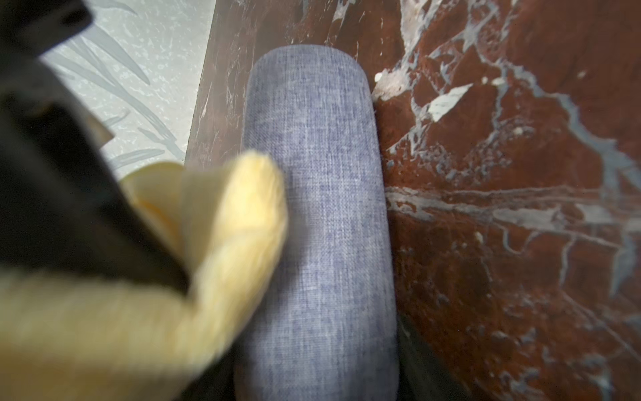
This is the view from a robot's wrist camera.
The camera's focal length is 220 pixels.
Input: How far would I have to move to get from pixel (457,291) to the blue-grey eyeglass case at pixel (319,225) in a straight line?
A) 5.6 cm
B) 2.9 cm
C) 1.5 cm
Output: A
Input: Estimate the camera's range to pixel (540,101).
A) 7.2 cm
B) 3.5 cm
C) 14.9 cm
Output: A
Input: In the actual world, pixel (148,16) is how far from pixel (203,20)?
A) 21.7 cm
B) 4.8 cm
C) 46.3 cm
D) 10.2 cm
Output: D
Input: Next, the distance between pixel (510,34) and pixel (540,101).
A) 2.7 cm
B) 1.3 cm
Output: A
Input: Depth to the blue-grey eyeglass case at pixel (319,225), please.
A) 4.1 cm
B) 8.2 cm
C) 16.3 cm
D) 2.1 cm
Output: B
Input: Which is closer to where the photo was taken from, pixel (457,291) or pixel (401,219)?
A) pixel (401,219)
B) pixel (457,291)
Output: B
